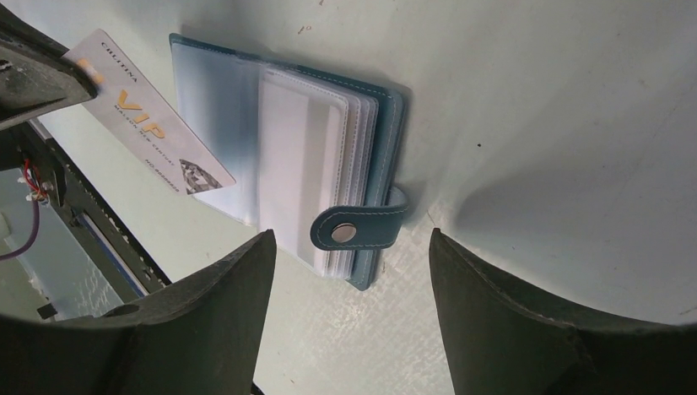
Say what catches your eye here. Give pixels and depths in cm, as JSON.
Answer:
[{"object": "white credit card", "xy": [137, 114], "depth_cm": 17.6}]

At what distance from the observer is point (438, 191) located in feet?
0.497

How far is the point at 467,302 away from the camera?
99 mm

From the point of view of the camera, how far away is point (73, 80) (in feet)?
0.534

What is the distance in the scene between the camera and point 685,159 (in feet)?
0.332

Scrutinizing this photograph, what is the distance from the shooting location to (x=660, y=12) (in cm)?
9.5

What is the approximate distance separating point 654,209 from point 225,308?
0.129 m

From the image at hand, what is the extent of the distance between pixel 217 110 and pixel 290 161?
0.058 metres

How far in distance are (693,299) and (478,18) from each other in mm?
113

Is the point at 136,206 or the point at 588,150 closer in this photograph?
the point at 588,150

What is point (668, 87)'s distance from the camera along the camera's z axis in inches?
3.88

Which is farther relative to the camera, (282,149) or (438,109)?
(282,149)

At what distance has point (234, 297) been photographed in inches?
3.82

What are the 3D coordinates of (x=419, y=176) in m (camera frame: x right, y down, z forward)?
(0.030, -0.009, 0.154)

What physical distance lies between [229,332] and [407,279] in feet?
0.336

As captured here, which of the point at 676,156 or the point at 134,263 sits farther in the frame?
the point at 134,263

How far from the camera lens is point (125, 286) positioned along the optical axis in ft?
1.407

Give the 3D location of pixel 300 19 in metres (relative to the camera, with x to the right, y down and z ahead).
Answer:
(-0.021, -0.080, 0.164)
